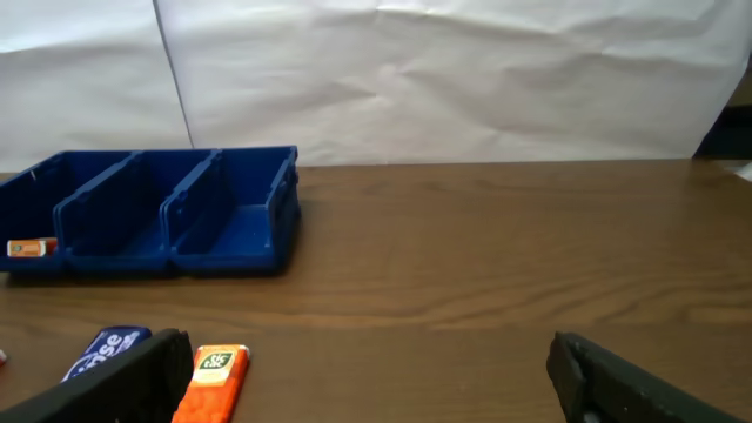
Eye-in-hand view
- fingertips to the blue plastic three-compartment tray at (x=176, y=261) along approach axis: 23 centimeters
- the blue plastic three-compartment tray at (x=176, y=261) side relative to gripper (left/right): left
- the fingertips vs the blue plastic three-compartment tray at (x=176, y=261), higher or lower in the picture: lower
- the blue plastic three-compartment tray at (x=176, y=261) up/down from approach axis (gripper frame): 14 centimeters down
